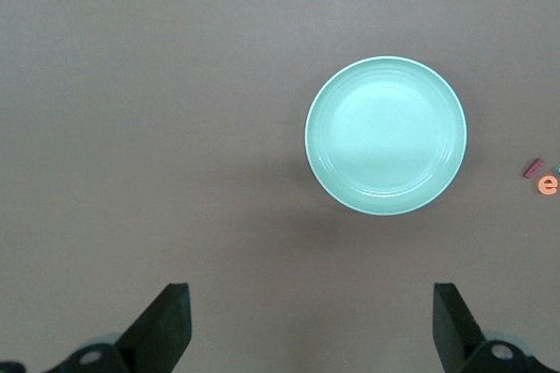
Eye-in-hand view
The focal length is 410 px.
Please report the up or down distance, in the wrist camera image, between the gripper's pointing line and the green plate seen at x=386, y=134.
up: 3.3 centimetres

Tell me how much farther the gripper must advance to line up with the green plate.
around 36.1 centimetres

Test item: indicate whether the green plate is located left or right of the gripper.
right

